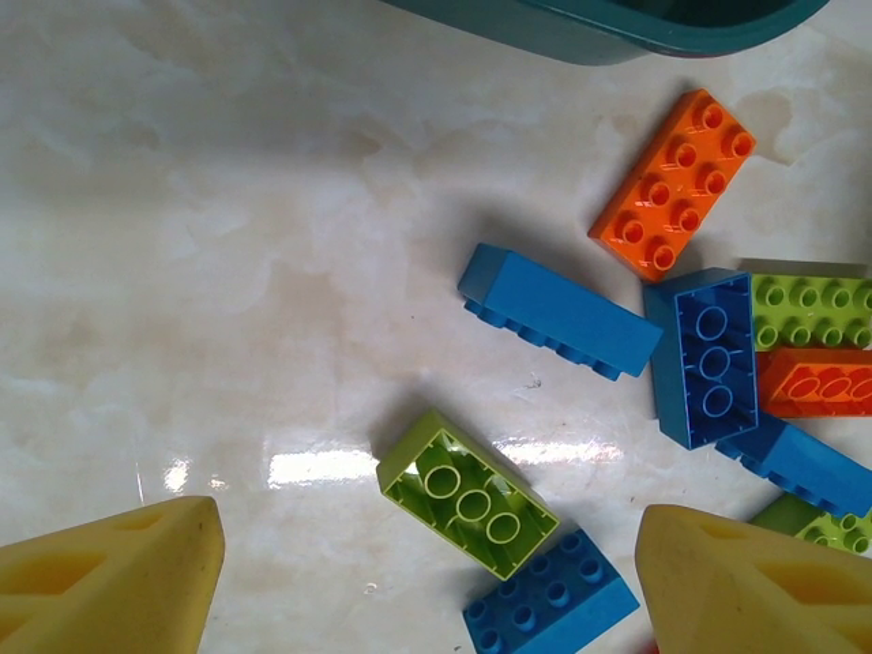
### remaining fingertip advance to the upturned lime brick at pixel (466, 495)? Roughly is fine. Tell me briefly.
78 mm from the fingertips.

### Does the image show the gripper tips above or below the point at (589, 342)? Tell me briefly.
In the image, the gripper tips are below the point at (589, 342).

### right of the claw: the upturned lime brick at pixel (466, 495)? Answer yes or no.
Yes.

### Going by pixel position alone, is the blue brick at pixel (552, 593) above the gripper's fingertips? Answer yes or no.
No.

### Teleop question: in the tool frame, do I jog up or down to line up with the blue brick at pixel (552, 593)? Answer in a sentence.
It's down in the gripper's frame.

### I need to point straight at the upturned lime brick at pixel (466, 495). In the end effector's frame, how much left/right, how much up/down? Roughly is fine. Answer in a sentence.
It's 13 mm right and 65 mm down.

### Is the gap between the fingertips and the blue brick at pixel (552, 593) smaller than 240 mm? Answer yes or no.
Yes.

